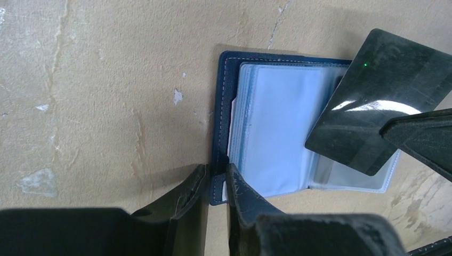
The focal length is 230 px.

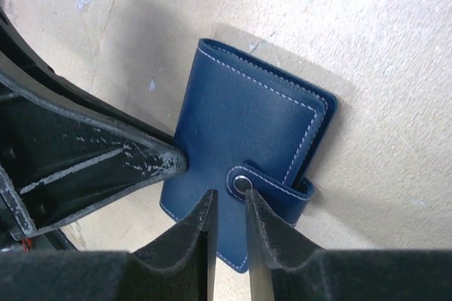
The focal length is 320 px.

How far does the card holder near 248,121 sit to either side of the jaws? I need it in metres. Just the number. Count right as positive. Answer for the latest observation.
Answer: 0.008
